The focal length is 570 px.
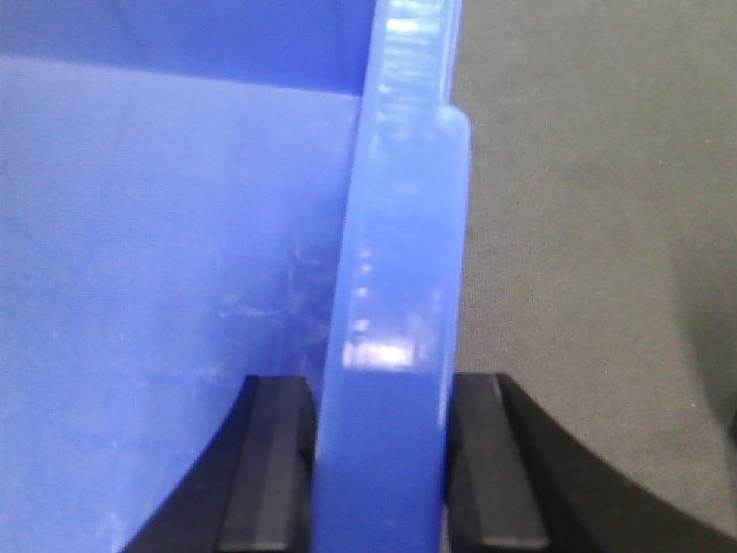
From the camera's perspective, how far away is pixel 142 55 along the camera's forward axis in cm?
28.9

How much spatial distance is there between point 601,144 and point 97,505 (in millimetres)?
516

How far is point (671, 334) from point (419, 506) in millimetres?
442

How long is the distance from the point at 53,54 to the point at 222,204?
12.1 cm

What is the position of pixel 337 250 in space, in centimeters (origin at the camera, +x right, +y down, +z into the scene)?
(-1.4, -0.4, 27.6)

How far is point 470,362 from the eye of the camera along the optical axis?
0.466 metres

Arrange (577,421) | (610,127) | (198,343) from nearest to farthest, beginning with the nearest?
(198,343)
(577,421)
(610,127)

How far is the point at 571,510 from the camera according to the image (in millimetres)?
69

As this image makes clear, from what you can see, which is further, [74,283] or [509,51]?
[509,51]

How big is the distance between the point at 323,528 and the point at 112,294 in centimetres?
21.2

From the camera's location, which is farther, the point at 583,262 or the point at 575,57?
the point at 575,57

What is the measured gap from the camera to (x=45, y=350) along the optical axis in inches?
10.38

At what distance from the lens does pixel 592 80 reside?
0.601 metres

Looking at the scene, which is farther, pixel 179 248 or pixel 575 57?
pixel 575 57

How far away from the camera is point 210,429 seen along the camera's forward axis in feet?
0.828

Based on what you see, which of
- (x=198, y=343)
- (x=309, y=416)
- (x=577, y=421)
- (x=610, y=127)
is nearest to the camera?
(x=309, y=416)

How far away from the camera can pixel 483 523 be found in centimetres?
7.7

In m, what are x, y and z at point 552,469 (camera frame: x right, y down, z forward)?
(0.025, 0.029, 0.078)

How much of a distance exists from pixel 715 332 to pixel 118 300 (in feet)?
1.470

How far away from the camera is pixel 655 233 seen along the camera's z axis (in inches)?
20.18

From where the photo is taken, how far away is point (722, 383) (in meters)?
0.448

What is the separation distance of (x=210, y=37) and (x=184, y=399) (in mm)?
168

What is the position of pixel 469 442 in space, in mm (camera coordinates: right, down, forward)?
(16, 29, 92)
